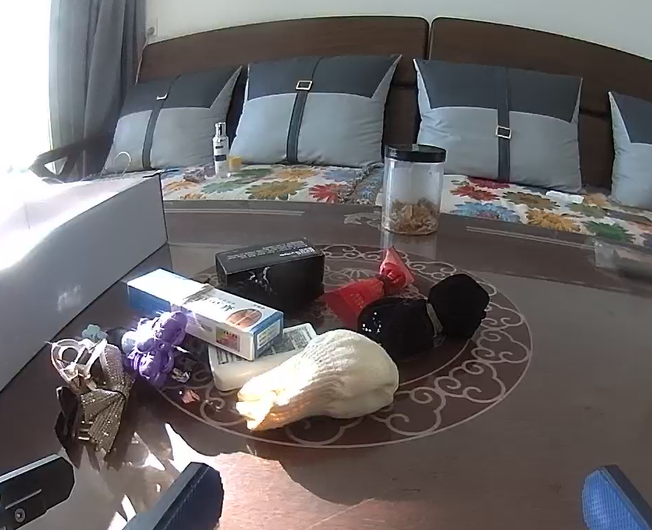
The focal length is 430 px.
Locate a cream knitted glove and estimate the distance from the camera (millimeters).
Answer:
(324, 381), 247 millimeters

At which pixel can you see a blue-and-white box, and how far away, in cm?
(205, 304), 32.2 cm

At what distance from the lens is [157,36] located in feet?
5.82

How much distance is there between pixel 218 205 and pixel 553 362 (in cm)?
61.8

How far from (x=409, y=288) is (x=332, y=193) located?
66.1 cm

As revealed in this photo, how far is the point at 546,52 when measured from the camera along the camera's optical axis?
128.0 centimetres

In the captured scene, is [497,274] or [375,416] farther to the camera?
[497,274]

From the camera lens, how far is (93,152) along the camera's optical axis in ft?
5.68

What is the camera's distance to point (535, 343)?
335 millimetres

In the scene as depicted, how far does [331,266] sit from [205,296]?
186 mm

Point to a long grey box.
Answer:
(10, 255)

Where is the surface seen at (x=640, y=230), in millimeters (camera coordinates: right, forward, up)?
(813, 910, 129)

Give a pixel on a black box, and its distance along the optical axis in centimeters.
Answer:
(272, 268), 38.8 centimeters

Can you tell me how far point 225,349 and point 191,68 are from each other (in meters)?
1.74

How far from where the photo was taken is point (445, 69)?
4.358 feet

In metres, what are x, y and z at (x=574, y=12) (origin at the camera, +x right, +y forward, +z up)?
(0.874, 1.244, 1.038)

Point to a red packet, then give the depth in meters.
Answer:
(373, 287), 0.380 meters

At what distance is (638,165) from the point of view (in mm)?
1141

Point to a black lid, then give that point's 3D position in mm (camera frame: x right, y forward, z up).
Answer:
(414,154), at (112, 552, 150)

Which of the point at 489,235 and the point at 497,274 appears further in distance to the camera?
the point at 489,235

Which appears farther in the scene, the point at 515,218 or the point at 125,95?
the point at 125,95

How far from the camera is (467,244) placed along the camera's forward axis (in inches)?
21.79

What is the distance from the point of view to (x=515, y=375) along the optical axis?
0.30m
